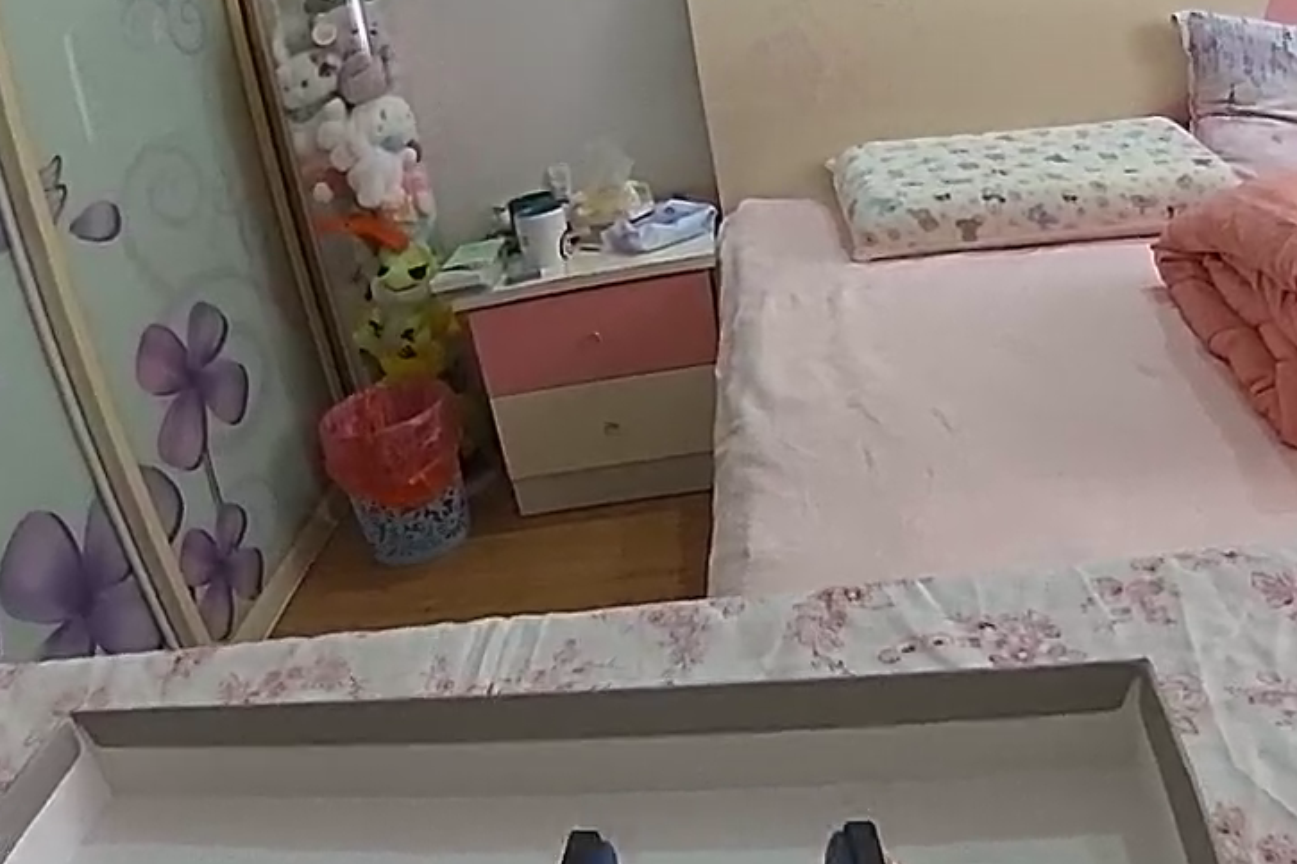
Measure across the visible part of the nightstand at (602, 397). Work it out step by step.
Physical span ≈ 46.6 cm
Opposite edges: (581, 251), (617, 502)
Span in the image = √((617 − 581)² + (502 − 251)²) = 254 px
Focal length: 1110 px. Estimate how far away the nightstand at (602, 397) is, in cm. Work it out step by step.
Depth = focal length × physical span ÷ span in the image = 1110 × 46.6 ÷ 254 = 203.6 cm
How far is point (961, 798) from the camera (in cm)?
26.9
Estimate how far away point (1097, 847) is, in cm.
25.0
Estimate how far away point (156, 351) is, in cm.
159.7
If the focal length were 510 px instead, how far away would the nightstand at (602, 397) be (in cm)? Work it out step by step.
Depth = focal length × physical span ÷ span in the image = 510 × 46.6 ÷ 254 = 93.6 cm
